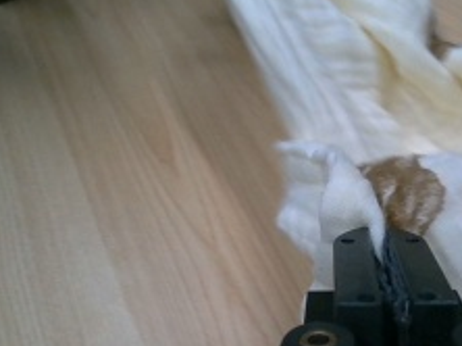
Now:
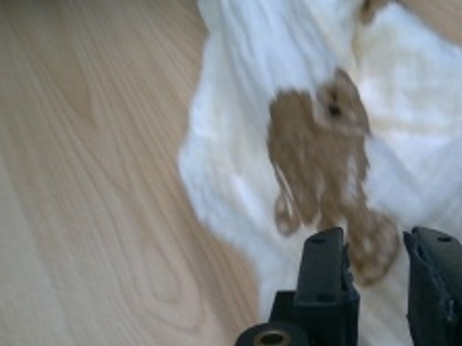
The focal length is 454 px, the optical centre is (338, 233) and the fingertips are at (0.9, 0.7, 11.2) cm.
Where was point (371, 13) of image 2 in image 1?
[442, 50]
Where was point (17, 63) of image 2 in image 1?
[101, 107]
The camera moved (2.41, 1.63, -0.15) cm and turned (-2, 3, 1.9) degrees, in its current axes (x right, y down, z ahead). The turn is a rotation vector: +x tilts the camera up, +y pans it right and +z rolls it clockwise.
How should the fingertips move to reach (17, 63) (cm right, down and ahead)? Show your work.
Same point in image 1: (101, 107)
Lens distortion: small
Corrected for the turn = (101, 107) rotated by (2, -3, -1.9) degrees = (63, 94)
Shift in x = 63 − 17 = 46 px
Pixels from centre = 63 − 338 = -275 px
Depth = (focal length × move right − pixels from centre × move ahead) ÷ shift = (454 × 2.41 − (-275) × (-0.15)) ÷ 46 = (1094.14 − 41.25) ÷ 46 = 1052.89 ÷ 46 = 22.9 cm
Right of the camera ≈ -16.4 cm
Down from the camera ≈ -8.6 cm
Offset = (right, down, depth) − fingertips = (-16.4, -8.6, 22.9) − (0.9, 0.7, 11.2) = (-17.3, -9.3, 11.7) cm
Is that point where the fingertips would close? no
